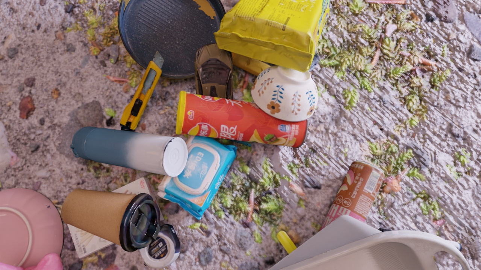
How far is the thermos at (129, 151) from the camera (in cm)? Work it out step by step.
Edge pixels: (72, 137), (186, 160)
True size across the line of sight ≈ 19.9 cm
Size in the image = √((186 − 72)² + (160 − 137)²) = 116 px
Focal length ≈ 340 px
Depth = focal length × true size ÷ size in the image = 340 × 19.9 ÷ 116 = 58.3 cm
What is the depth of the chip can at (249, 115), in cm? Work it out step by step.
Edge pixels: (176, 112), (307, 126)
True size across the line of sight ≈ 22.2 cm
Size in the image = √((307 − 176)² + (126 − 112)²) = 132 px
Depth = focal length × true size ÷ size in the image = 340 × 22.2 ÷ 132 = 57.2 cm
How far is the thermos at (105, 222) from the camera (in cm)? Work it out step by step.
Edge pixels: (61, 216), (159, 223)
True size across the line of sight ≈ 16.0 cm
Size in the image = √((159 − 61)² + (223 − 216)²) = 98 px
Depth = focal length × true size ÷ size in the image = 340 × 16.0 ÷ 98 = 55.5 cm
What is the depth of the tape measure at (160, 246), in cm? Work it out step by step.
Edge pixels: (175, 232), (145, 265)
True size across the line of sight ≈ 7.8 cm
Size in the image = √((175 − 145)² + (265 − 232)²) = 45 px
Depth = focal length × true size ÷ size in the image = 340 × 7.8 ÷ 45 = 58.9 cm
